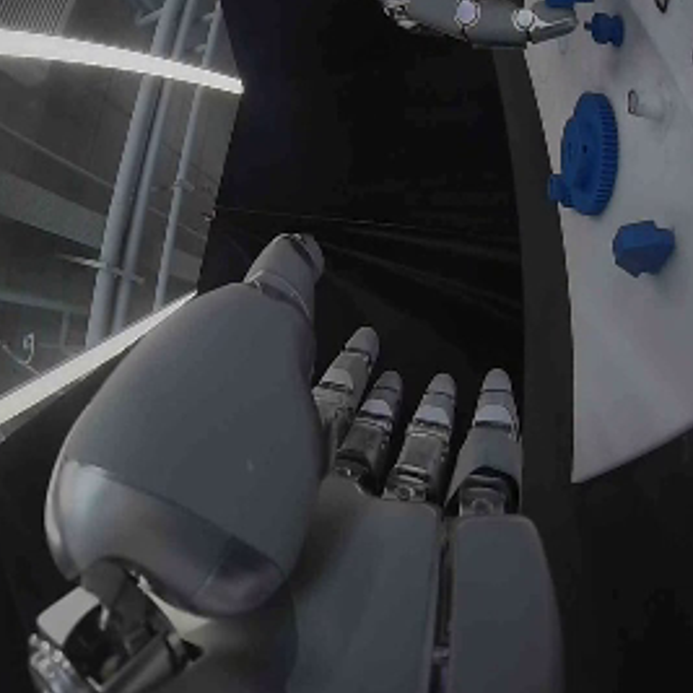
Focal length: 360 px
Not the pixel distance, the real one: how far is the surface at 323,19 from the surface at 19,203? ~1.84 m
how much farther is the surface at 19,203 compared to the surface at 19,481 ~0.68 m
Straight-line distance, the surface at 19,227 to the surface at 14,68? ~0.81 m
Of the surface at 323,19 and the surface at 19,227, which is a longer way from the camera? the surface at 19,227
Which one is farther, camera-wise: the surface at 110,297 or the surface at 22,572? the surface at 110,297
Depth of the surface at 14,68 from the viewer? ~1.15 m
